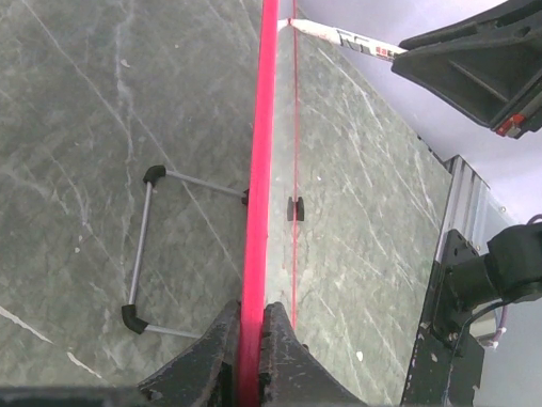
How far off is the white marker @ (344, 38) from the hand's fingertips? Give it in centimeters.
Around 23.9 cm.
